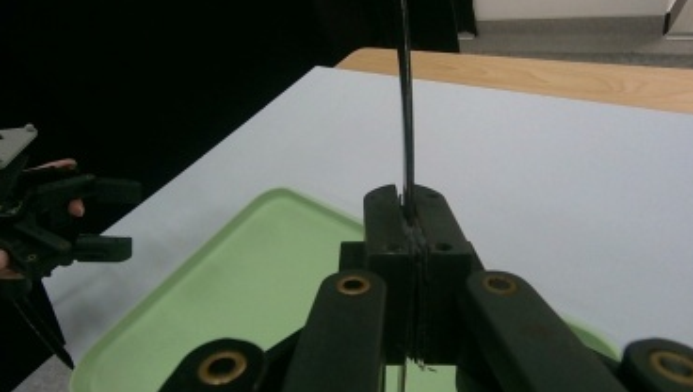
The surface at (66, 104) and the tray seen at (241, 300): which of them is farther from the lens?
the surface at (66, 104)
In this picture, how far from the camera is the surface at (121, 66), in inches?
44.6 in
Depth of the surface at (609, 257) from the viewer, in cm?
27.6 cm
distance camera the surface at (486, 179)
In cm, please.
37.2 cm
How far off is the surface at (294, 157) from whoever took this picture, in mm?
521 mm
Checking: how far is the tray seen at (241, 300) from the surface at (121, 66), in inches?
39.8 in
